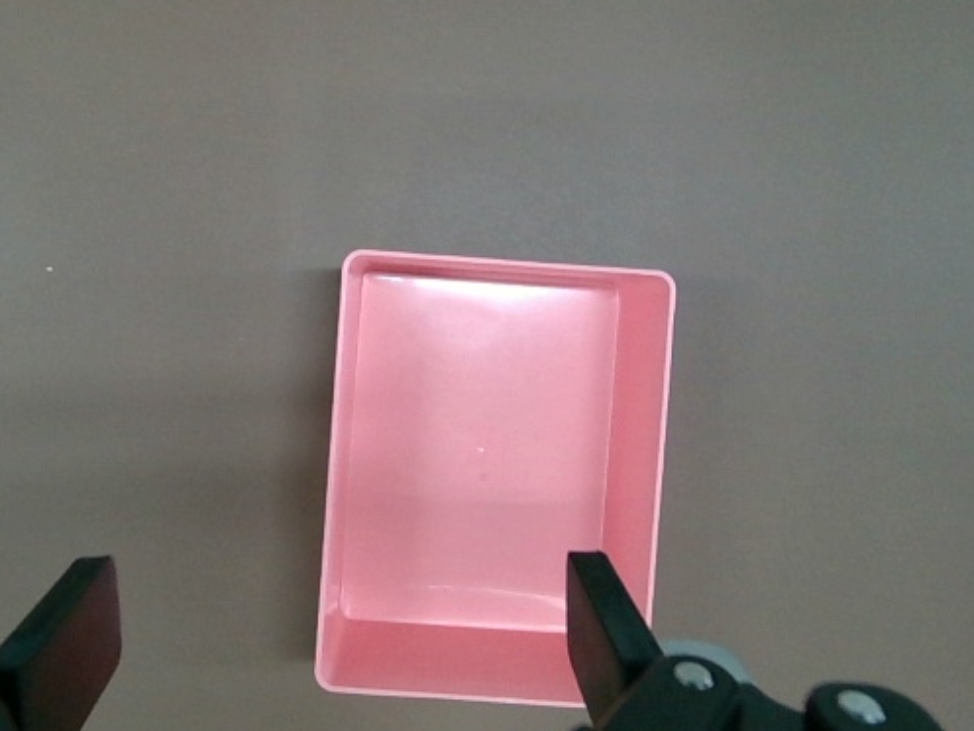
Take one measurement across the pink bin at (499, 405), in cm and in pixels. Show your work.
Real size ≈ 33.0 cm
Edge pixels: (479, 699), (510, 262)
Apparent size = √((510 − 479)² + (699 − 262)²) = 438 px
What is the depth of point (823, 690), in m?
0.101
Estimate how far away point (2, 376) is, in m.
0.645
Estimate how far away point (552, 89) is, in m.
0.640
